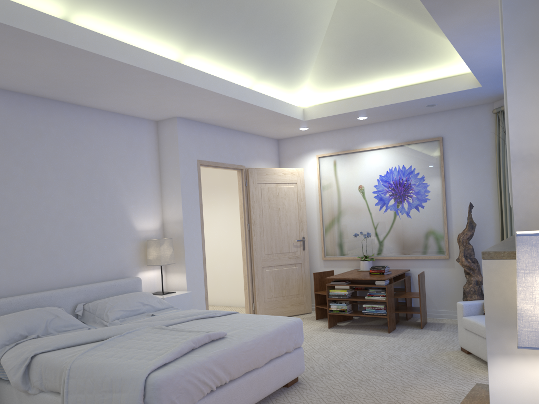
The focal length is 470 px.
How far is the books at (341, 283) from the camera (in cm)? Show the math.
Opposite edges: (330, 283), (350, 283)
Physical size ≈ 23.8 cm
Size in pixels = 350 − 330 = 20 px
Distance from the camera = focal length × physical size / size in pixels = 470 × 23.8 / 20 = 559.3 cm
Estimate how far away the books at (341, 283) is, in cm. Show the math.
Opposite edges: (330, 283), (350, 282)
Physical size ≈ 23.9 cm
Size in pixels = √((350 − 330)² + (283 − 282)²) = 20 px
Distance from the camera = focal length × physical size / size in pixels = 470 × 23.9 / 20 = 561.6 cm
